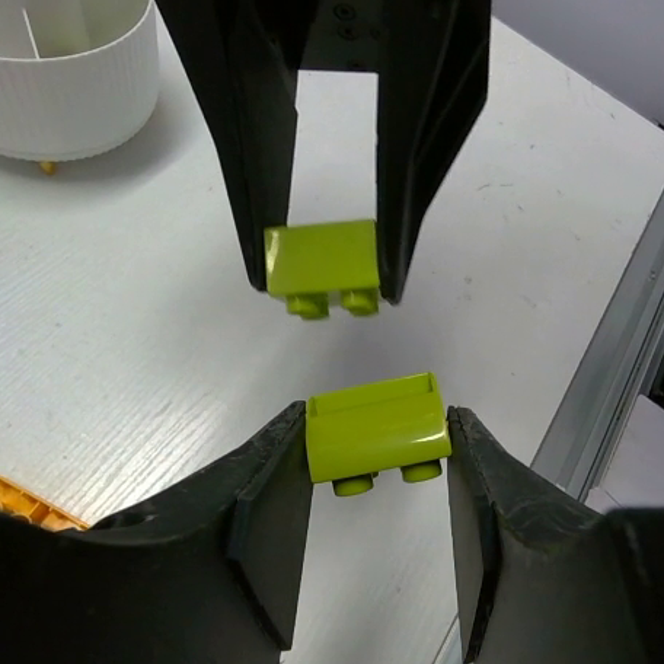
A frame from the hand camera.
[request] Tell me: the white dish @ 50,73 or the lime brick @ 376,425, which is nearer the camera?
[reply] the lime brick
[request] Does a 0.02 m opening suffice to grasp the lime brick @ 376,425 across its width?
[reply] nope
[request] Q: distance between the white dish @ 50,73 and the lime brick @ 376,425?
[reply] 31.3 cm
